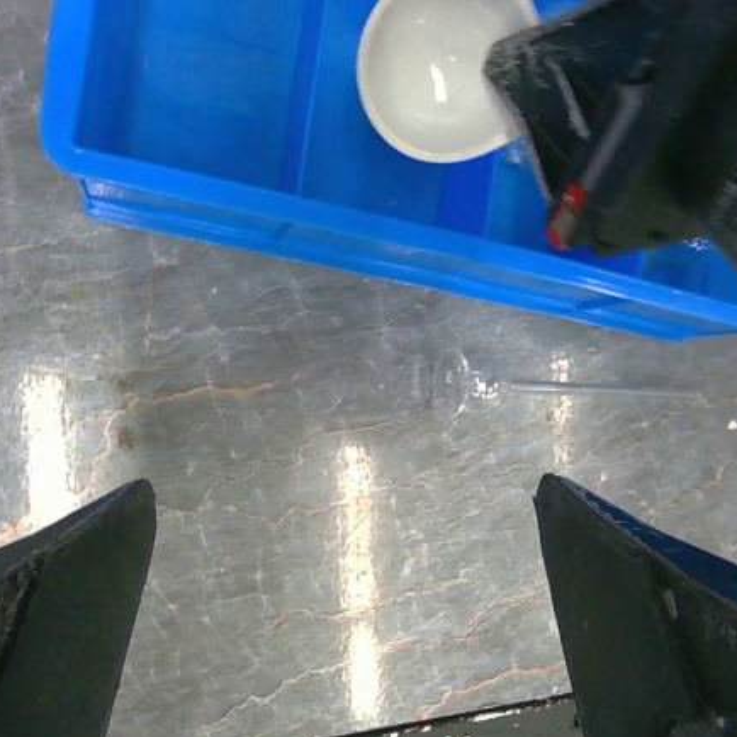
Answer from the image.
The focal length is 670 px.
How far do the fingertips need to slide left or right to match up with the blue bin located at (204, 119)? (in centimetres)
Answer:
6.7 cm to the left
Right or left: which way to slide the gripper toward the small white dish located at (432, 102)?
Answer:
right
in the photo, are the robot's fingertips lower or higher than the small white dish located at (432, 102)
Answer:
lower
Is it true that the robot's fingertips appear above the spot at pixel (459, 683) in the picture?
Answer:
yes
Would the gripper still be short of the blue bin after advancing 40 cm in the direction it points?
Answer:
no
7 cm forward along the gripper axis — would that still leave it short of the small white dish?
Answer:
yes
